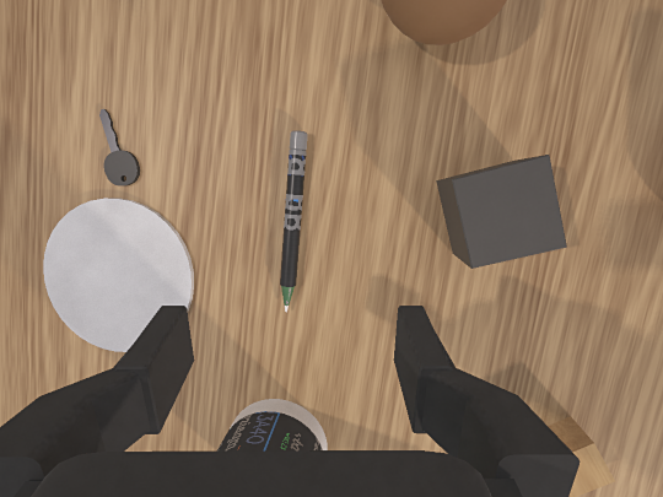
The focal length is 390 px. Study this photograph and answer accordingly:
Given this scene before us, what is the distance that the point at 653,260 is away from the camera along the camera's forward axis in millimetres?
228

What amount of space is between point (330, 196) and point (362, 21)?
0.101 meters

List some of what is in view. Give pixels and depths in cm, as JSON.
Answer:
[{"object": "pen", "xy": [292, 214], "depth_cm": 23.2}, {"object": "coaster", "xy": [116, 270], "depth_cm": 25.5}, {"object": "key", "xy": [118, 157], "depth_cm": 24.4}, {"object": "cube", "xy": [502, 211], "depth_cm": 18.8}, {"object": "block", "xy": [587, 454], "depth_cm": 22.2}]

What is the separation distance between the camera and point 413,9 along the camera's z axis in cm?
17.5

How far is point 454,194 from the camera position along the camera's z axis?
0.621 ft

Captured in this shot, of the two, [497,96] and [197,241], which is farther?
[197,241]

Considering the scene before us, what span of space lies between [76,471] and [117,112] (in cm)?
23.7

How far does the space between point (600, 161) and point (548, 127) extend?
35 millimetres

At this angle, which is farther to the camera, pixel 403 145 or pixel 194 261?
pixel 194 261

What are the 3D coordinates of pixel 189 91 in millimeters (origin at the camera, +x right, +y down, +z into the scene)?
(-87, -96, 237)

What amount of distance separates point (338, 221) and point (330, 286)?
0.041m

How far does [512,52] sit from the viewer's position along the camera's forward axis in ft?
0.712

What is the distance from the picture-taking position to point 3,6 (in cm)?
23.9

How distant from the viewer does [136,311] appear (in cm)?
25.9

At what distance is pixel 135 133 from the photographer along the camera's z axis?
0.800ft

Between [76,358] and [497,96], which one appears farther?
[76,358]

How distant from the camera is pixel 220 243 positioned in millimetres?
250

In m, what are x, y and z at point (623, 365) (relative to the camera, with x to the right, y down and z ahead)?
(0.175, 0.070, 0.239)
